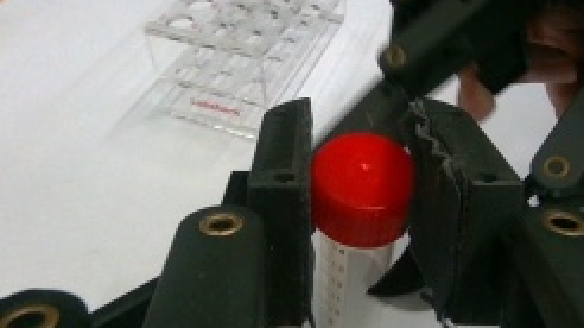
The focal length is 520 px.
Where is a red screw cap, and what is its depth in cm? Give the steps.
Location: (364, 167)
Edges: (362, 134), (362, 246)
Size in pixels = 246 − 134 = 112 px
Actual size ≈ 2.0 cm
Distance = focal length × actual size ÷ size in pixels = 520 × 2.0 ÷ 112 = 9.3 cm
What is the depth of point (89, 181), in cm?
32.0
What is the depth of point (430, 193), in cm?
8.3
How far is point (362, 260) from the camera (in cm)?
9.4
